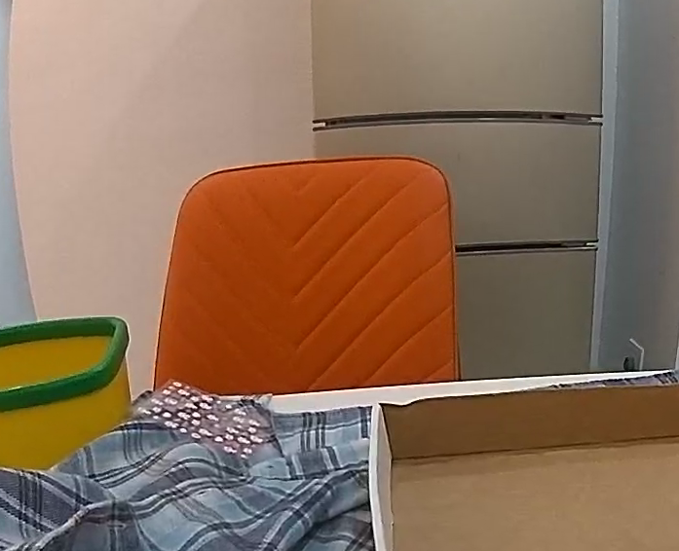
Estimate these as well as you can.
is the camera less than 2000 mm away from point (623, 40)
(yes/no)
yes
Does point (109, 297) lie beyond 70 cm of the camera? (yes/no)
yes
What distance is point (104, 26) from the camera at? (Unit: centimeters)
147.1 cm
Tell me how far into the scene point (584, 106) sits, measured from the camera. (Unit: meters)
1.008 m
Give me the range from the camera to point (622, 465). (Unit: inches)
12.6 in
